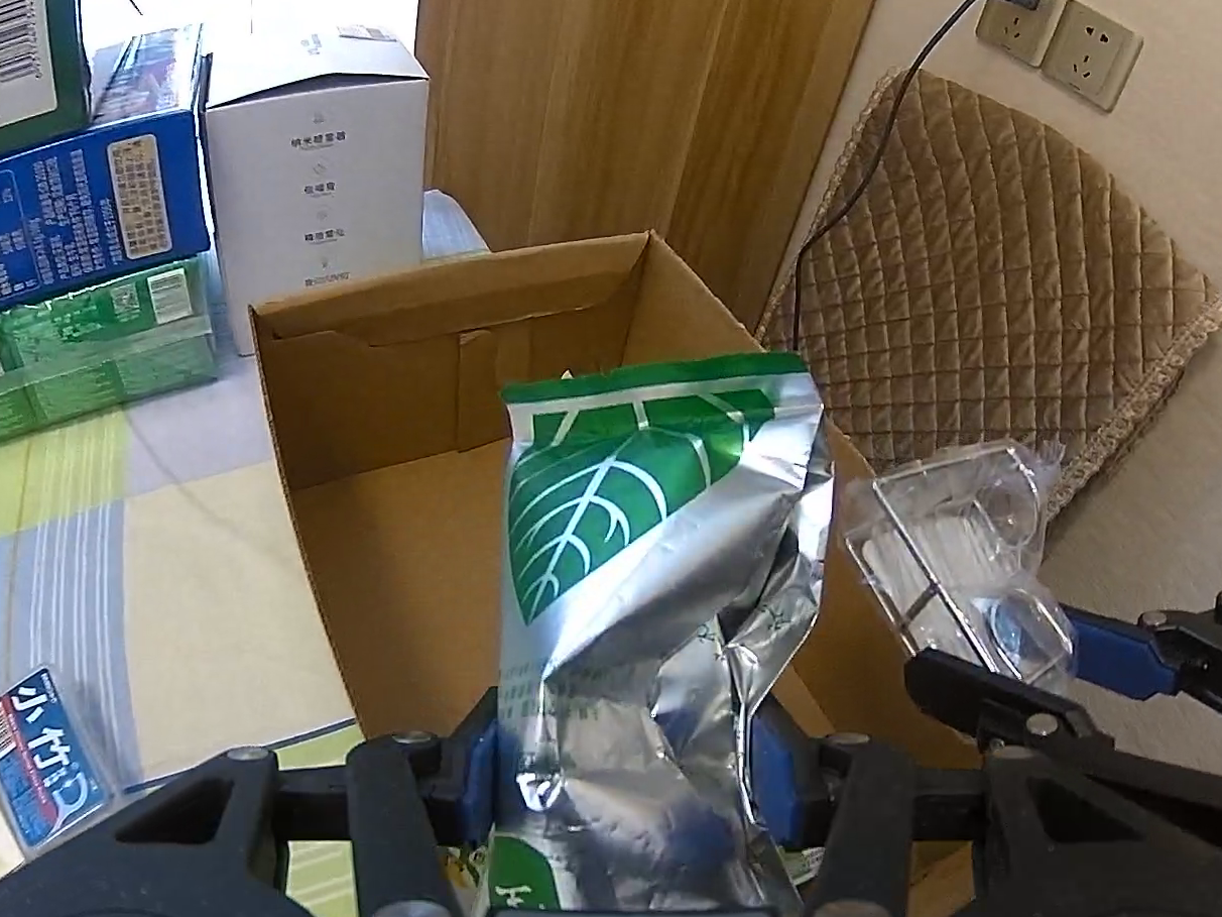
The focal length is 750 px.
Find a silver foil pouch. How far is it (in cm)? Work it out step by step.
Location: (667, 504)
Opposite edges: (502, 625), (805, 636)
Size in pixels = sqrt((805 - 502)^2 + (636 - 625)^2) = 303 px
Real size: about 5.8 cm
Depth = focal length * real size / size in pixels = 750 * 5.8 / 303 = 14.4 cm
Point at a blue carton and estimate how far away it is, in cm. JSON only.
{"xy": [96, 204], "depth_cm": 30.1}
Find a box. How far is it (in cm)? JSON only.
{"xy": [315, 127], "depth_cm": 35.5}
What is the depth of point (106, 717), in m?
0.290
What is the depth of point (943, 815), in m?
0.089
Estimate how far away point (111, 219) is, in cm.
31.4
